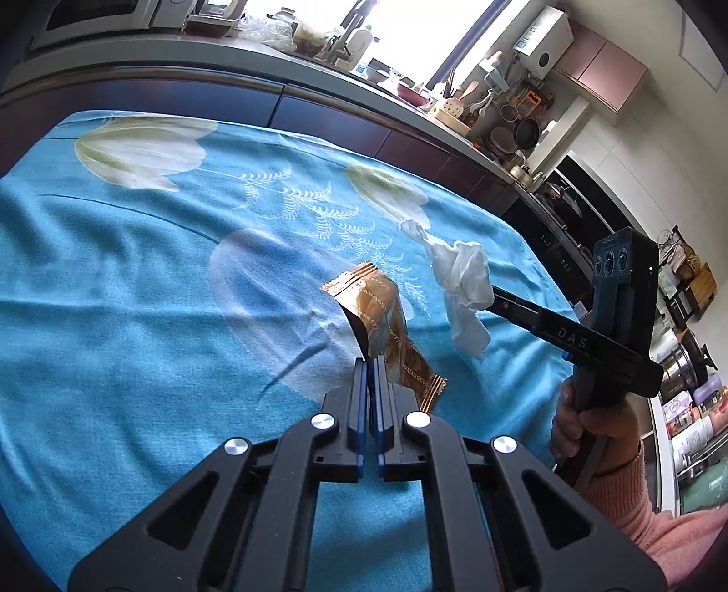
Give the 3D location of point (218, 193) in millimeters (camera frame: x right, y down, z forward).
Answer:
(-118, -80, 189)

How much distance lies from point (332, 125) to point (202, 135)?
436 mm

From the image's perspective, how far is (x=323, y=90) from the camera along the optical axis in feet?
1.588

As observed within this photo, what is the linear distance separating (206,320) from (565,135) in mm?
2230

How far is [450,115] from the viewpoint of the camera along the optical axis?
118.9cm

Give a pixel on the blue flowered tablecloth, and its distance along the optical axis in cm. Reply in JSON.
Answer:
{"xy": [136, 282], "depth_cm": 11.4}

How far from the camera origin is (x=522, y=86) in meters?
1.340

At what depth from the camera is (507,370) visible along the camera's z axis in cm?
24.0

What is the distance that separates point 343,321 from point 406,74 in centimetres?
157.2

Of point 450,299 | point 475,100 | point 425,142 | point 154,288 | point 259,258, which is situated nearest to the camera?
point 154,288

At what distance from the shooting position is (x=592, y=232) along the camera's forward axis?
1.266 metres

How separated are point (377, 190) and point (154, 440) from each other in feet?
1.079

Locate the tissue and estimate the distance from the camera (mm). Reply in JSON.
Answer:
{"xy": [464, 282], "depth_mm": 184}

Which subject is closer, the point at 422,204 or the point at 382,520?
the point at 382,520

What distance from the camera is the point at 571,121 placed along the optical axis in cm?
128.4

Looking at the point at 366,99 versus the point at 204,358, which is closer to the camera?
the point at 204,358

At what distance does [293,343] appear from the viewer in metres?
0.149

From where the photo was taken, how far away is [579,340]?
131mm

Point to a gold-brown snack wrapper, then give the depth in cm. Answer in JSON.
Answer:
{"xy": [380, 314], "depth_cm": 14.0}

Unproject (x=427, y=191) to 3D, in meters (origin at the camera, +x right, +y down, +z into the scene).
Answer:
(0.091, -0.155, 0.398)
